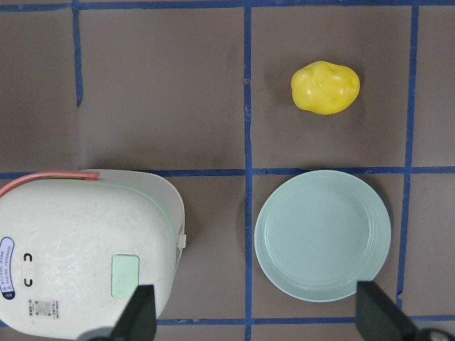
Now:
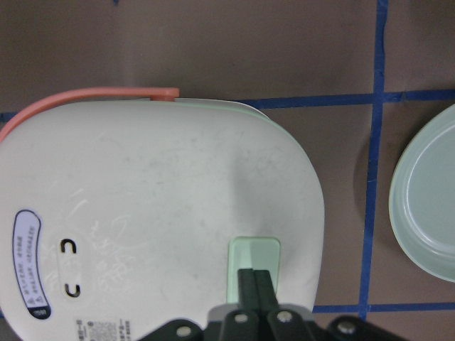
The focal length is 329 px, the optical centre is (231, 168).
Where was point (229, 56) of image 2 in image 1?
[151, 142]
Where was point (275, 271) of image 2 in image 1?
[137, 273]
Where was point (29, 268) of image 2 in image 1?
[5, 269]
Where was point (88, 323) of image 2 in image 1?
[35, 302]
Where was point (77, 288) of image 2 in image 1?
[30, 281]
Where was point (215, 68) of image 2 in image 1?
[142, 149]
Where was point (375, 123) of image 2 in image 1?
[247, 188]
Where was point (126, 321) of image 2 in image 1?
[56, 301]
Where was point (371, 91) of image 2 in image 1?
[244, 167]
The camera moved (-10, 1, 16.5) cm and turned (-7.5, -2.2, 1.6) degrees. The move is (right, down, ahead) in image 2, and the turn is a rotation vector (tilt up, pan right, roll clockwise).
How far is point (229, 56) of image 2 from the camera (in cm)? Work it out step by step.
Same point in image 1: (151, 142)
Lens distortion: small
Corrected for the turn = (151, 142) rotated by (7.5, 2.2, -1.6) degrees = (162, 100)
Parallax in x = 162 − 229 = -67 px
Pixels from centre = 162 − 231 = -69 px
Depth = (focal length × move right − pixels from centre × move ahead) ÷ parallax = (329 × (-10) − (-69) × 16.5) ÷ (-67) = (-3290 − (-1138.5)) ÷ (-67) = -2151.5 ÷ (-67) = 32.1 cm
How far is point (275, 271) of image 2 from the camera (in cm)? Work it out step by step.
Same point in image 1: (137, 273)
Lens distortion: small
Corrected for the turn = (137, 273) rotated by (7.5, 2.2, -1.6) degrees = (156, 229)
Parallax in x = 156 − 275 = -119 px
Pixels from centre = 156 − 231 = -75 px
Depth = (focal length × move right − pixels from centre × move ahead) ÷ parallax = (329 × (-10) − (-75) × 16.5) ÷ (-119) = (-3290 − (-1237.5)) ÷ (-119) = -2052.5 ÷ (-119) = 17.2 cm
